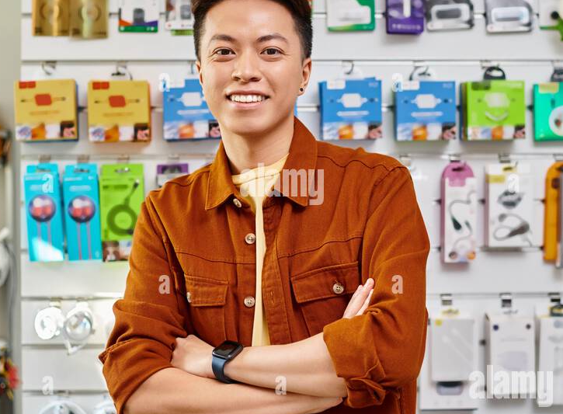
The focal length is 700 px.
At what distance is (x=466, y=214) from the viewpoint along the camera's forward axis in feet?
8.88

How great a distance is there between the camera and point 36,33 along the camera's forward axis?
8.97 ft

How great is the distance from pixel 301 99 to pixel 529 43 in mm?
933

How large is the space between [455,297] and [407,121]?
0.72m

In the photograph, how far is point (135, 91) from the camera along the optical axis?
2.65 metres

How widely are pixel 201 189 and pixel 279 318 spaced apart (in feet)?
0.87

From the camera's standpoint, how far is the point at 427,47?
2.76 meters

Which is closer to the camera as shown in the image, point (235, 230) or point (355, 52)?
point (235, 230)

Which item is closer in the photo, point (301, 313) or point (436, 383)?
point (301, 313)

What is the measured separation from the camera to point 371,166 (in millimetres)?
1207

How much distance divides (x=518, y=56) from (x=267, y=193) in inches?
77.0

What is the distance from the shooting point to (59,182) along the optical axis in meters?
2.70

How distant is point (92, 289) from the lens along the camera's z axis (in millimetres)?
2760

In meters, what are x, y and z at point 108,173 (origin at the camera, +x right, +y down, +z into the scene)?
(-0.66, -0.13, 2.68)

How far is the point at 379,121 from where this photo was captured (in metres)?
2.66

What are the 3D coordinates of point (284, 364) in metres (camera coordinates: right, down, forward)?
(0.00, 0.24, 1.07)

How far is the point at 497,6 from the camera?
8.99 ft

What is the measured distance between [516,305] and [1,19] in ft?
9.33

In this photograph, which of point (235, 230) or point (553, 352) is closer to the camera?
point (235, 230)

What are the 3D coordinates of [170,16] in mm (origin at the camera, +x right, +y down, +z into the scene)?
(-428, -732, 2710)

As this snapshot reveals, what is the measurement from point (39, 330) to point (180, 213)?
175 centimetres
